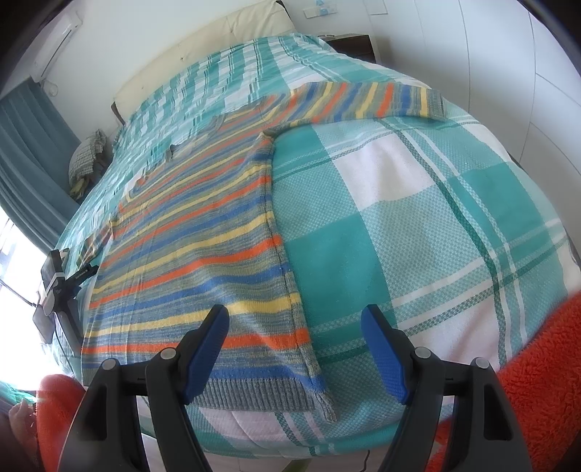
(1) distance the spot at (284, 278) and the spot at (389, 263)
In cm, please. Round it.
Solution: approx. 7cm
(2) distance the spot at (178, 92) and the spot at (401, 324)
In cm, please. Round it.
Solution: approx. 171cm
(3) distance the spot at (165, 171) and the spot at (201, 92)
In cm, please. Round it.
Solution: approx. 100cm
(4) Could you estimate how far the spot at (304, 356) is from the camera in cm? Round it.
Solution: approx. 12cm
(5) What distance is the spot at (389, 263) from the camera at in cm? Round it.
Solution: approx. 14cm
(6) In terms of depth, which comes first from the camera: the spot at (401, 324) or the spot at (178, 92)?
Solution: the spot at (401, 324)
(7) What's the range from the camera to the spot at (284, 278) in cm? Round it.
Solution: approx. 16cm
